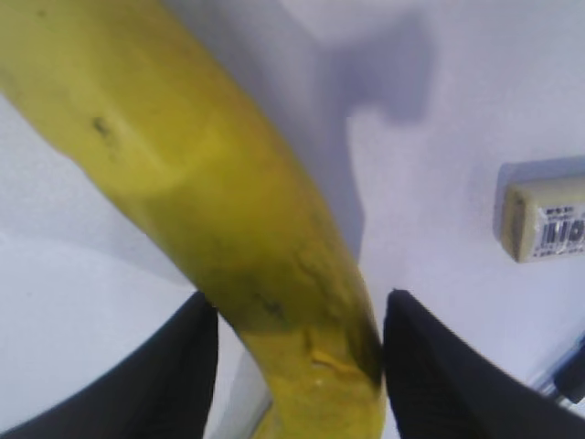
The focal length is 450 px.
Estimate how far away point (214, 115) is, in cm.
8.1
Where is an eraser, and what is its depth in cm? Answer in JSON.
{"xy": [544, 219], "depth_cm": 12.3}
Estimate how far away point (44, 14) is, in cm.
7.5
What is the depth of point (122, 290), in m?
0.134
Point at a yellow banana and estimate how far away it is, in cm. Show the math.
Pixel: (228, 202)
Endpoints: (156, 243), (288, 147)
Apparent size = sqrt((288 - 156)^2 + (243 - 147)^2) = 163 px
True size: about 3.2 cm
Distance from the camera = focal length * true size / apparent size = 450 * 3.2 / 163 = 8.8 cm
